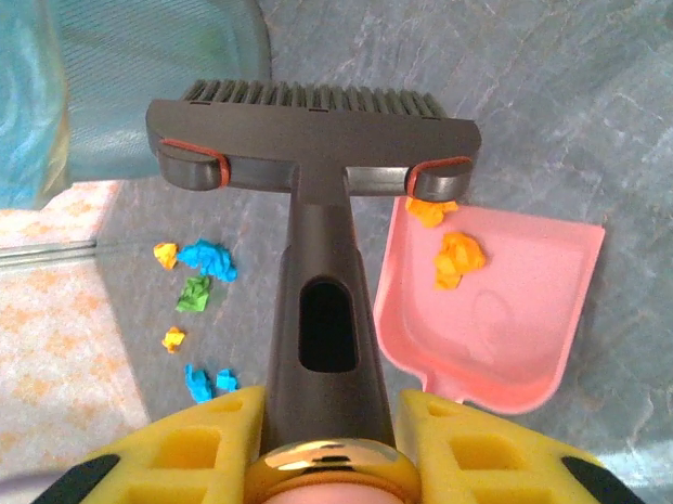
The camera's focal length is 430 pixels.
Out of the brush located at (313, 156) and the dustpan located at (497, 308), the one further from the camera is the dustpan.
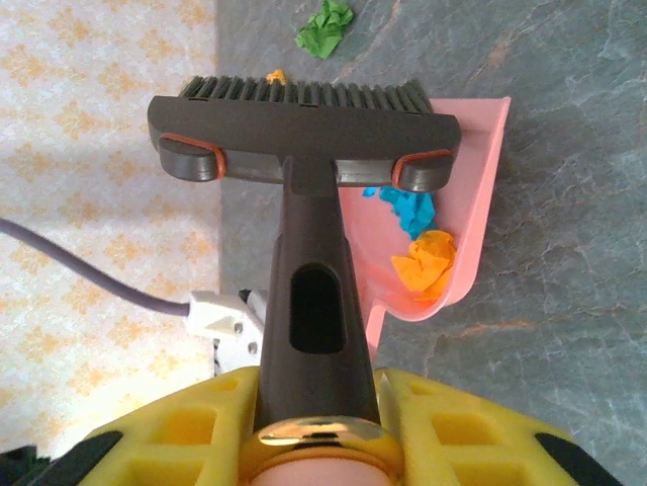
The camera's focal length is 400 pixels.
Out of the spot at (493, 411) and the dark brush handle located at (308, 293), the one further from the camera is the dark brush handle located at (308, 293).
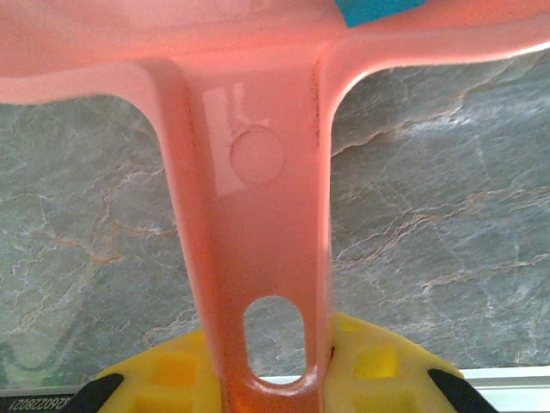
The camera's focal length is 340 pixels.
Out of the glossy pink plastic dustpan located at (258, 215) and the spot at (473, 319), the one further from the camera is the spot at (473, 319).
